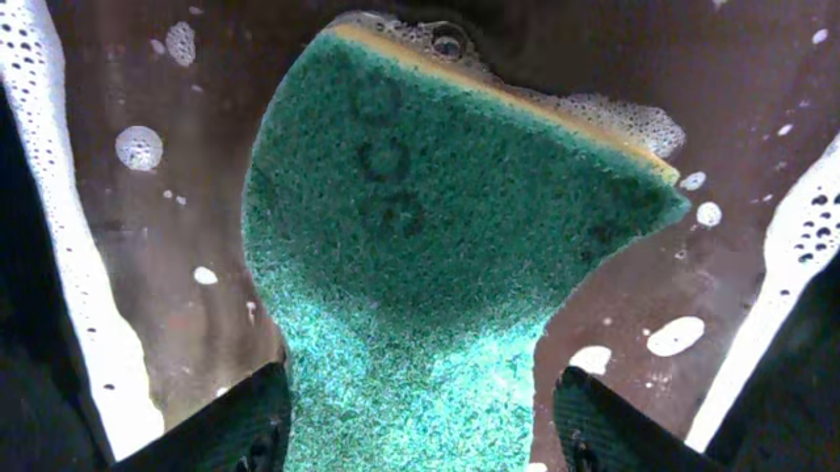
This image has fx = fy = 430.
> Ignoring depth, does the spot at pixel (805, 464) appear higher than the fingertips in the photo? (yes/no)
no
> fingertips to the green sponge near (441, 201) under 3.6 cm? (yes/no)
no
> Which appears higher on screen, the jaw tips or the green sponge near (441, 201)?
the green sponge near (441, 201)
